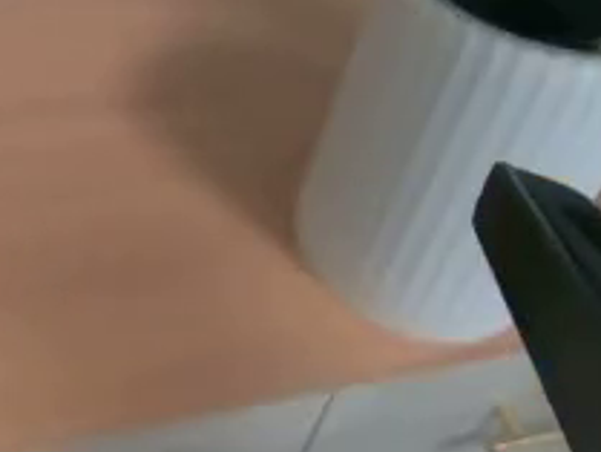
[INFO] camera-nearest of the holder @ (458,119) and point (125,107): The holder @ (458,119).
[INFO] camera-to-point (286,323) distance: 0.546m.
[INFO] point (142,35) depth (from camera): 0.707m.
[INFO] dist point (142,35) to the holder @ (458,119): 0.326m.
[INFO] range to point (343,289): 0.561m.
